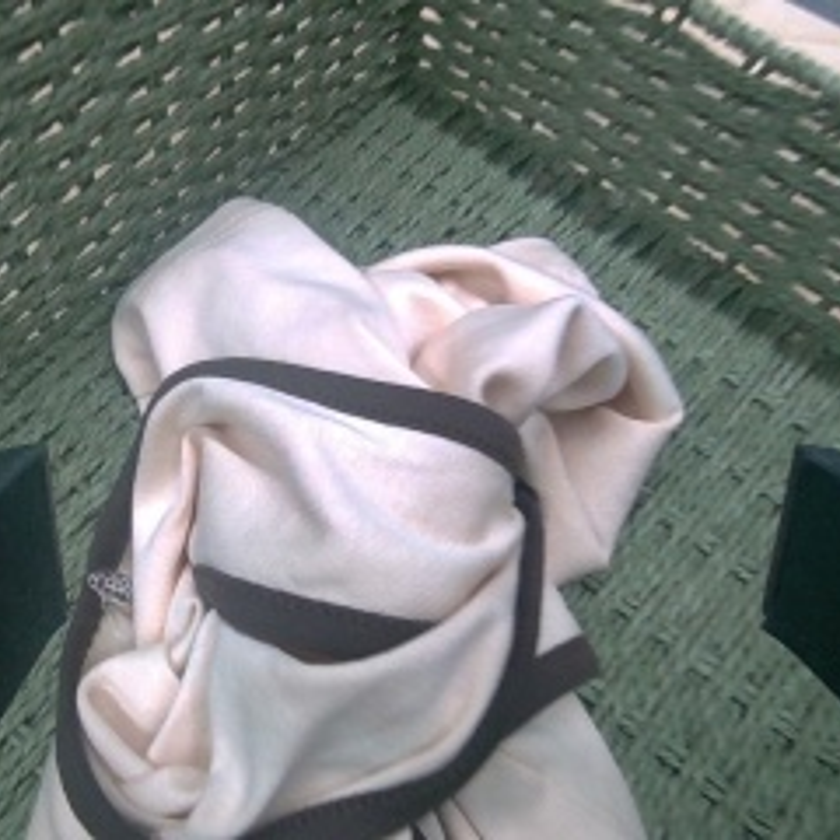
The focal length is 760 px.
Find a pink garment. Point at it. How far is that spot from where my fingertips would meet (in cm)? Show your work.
Where the fingertips would meet: at (405, 463), depth: about 11.2 cm
Pink garment: at (358, 540), depth: about 13.0 cm
Ahead = object depth - fingertip depth = 13.0 - 11.2 = 1.8 cm
Right of the fingertips: about -0.7 cm
Down from the fingertips: about 1.4 cm
Total distance = sqrt(ahead^2 + right^2 + down^2) = sqrt(1.8^2 + (-0.7)^2 + 1.4^2) = 2.4 cm
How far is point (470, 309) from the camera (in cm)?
17.3
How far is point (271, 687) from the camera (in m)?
0.125
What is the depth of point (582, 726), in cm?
16.3
